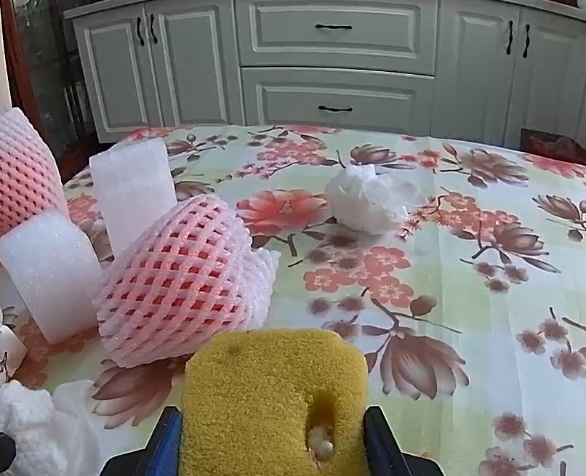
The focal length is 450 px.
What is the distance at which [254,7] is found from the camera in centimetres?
152.4

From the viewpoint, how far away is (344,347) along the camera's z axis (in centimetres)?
12.5

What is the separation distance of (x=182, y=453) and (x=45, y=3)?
2.354 metres

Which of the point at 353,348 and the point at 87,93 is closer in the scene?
the point at 353,348

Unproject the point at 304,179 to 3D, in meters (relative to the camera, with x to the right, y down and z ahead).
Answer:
(0.011, -0.053, 0.406)

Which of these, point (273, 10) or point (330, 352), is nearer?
point (330, 352)

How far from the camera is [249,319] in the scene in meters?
0.220

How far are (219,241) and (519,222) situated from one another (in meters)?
0.258

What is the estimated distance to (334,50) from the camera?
1556mm

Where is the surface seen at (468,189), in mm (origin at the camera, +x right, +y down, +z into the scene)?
(160, -48, 388)

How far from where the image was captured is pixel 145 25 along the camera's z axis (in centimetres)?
163.7

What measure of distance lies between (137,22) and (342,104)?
2.974 ft

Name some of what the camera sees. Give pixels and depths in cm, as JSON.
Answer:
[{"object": "floral tablecloth", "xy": [559, 281], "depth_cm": 27.9}, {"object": "yellow sponge", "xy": [260, 448], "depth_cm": 10.3}]

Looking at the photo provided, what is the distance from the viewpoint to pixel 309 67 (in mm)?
1617

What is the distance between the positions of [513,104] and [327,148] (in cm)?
134.8

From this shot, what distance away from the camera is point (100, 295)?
205 millimetres

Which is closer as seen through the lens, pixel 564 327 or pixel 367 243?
pixel 564 327

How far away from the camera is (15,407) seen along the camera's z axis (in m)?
0.152
